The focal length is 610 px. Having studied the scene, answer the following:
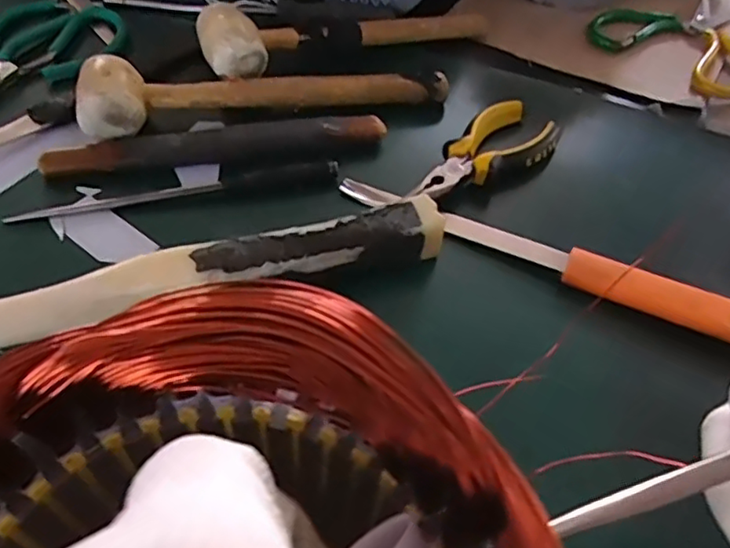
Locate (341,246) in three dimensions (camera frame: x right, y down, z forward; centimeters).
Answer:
(-1.3, -1.5, 34.0)

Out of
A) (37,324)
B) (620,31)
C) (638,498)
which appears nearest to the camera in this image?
(638,498)

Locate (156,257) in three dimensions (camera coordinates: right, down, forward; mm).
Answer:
(-111, -9, 323)

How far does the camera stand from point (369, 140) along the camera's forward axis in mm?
432

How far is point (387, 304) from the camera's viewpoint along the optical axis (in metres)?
0.377

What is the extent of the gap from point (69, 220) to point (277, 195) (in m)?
0.130

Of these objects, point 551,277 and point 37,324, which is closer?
point 37,324

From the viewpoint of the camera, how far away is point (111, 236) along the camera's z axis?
37.3 centimetres

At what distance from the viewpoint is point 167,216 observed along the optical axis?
386mm

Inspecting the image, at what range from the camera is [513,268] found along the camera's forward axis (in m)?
0.371

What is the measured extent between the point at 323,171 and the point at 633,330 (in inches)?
8.54

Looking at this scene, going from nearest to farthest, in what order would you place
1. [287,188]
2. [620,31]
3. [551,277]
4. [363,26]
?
[551,277] < [287,188] < [363,26] < [620,31]

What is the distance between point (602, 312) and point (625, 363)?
0.034 meters

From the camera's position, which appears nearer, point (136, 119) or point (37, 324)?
point (37, 324)

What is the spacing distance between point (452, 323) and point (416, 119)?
18.7 cm

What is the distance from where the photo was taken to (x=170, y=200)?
39.2 cm

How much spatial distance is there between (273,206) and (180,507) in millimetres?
320

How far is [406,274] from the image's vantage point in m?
0.373

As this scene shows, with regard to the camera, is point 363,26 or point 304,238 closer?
point 304,238

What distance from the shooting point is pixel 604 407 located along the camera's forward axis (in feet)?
1.101

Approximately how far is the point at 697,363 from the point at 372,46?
1.151ft

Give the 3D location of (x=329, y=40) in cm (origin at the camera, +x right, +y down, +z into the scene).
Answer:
(-3.0, -19.9, 51.6)

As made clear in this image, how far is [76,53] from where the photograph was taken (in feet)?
1.636
